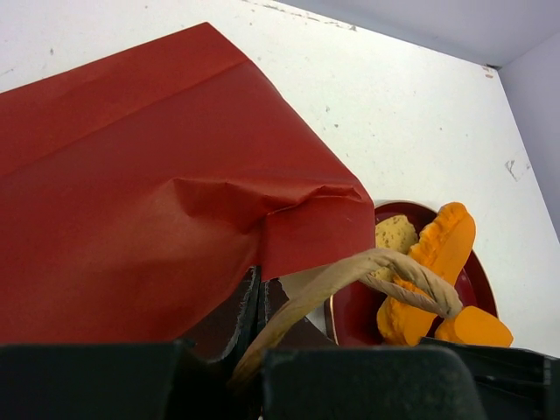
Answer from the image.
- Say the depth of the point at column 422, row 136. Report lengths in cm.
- 59.3 centimetres
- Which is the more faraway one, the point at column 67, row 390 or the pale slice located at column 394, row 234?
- the pale slice located at column 394, row 234
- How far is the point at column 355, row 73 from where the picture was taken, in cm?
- 56.0 centimetres
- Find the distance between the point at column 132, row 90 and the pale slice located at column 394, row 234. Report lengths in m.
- 0.350 metres
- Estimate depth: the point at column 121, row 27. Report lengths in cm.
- 38.9 centimetres
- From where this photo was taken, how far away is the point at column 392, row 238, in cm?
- 44.7 centimetres
